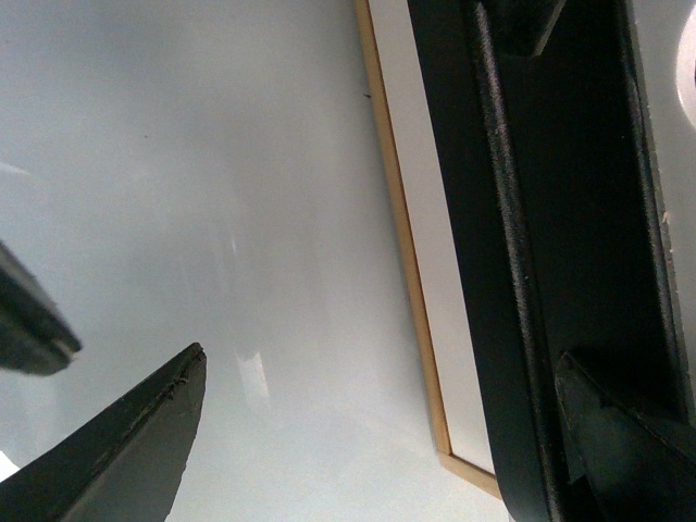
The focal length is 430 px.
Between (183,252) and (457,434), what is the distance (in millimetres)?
181

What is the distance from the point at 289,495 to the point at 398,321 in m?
0.11

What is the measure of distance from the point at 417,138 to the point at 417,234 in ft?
0.17

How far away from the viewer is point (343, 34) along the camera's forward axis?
251 mm

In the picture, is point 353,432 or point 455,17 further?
point 353,432

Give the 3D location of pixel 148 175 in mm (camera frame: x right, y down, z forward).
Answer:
(-91, -41, 196)

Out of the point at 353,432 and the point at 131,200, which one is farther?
the point at 353,432

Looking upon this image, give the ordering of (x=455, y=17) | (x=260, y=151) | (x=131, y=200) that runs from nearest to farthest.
(x=455, y=17) → (x=131, y=200) → (x=260, y=151)

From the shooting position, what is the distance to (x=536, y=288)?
87 mm

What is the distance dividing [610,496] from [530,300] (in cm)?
4.0

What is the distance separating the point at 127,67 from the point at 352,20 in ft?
0.43

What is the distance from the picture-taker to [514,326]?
0.287ft

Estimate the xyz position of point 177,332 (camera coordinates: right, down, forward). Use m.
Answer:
(-0.079, 0.031, 0.201)

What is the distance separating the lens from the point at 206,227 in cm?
20.9

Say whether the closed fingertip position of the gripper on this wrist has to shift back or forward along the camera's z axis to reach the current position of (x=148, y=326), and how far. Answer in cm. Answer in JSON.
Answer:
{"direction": "forward", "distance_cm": 9.4}

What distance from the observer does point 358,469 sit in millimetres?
249

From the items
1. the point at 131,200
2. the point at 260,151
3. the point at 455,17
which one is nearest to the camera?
the point at 455,17

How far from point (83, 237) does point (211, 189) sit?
0.06m

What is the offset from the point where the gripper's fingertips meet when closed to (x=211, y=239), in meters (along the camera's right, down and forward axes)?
(-0.074, -0.035, 0.109)

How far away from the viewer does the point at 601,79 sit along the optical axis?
0.255 feet

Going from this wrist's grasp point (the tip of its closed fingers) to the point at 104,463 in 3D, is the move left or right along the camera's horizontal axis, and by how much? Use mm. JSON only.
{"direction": "left", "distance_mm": 45}

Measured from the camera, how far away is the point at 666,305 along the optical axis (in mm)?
81

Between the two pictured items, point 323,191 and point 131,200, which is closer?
point 131,200

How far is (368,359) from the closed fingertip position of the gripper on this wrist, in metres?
0.16

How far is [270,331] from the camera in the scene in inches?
8.82

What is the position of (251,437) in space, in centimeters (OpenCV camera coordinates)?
(-4.9, 8.6, 21.7)

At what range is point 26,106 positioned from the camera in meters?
0.17
